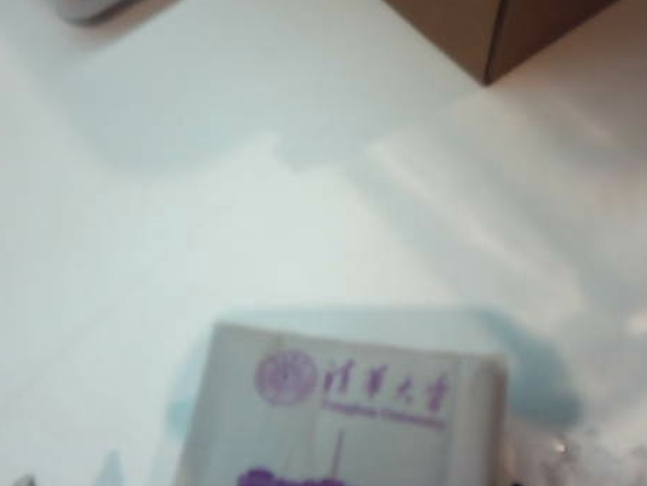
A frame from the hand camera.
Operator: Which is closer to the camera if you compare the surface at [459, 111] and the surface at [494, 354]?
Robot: surface at [494, 354]
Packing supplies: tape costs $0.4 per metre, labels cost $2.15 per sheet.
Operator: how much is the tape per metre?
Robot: The tape costs $0.4 per metre.
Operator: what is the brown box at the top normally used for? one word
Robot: Storage
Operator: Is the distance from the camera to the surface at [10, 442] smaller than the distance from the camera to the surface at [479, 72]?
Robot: Yes
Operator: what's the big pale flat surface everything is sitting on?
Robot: A white tabletop
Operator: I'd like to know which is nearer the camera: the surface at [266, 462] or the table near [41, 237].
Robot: surface at [266, 462]
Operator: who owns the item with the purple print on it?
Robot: Can't tell from the photo
